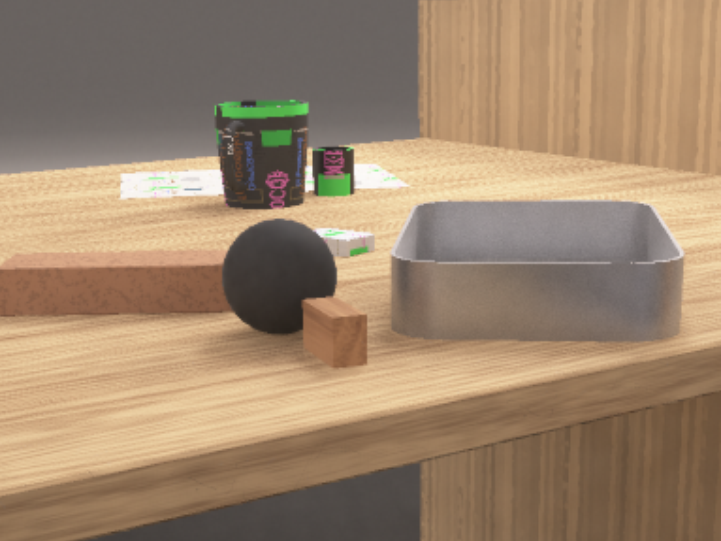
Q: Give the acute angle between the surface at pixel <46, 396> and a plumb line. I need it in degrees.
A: 90
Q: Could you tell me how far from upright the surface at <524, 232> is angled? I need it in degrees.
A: 0
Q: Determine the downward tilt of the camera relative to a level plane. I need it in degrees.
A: 11
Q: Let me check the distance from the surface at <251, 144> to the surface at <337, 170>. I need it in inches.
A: 4.6
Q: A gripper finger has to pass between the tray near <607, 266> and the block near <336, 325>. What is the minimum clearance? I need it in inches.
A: 1.7
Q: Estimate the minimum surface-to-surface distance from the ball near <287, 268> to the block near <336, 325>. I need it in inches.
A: 0.2
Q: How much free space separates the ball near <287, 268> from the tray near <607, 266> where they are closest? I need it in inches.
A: 1.3
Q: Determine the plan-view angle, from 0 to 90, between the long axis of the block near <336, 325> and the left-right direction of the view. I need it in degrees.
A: 69
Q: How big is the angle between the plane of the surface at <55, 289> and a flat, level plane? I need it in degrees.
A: 90
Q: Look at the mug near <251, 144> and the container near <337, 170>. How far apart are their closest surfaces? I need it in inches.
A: 1.0
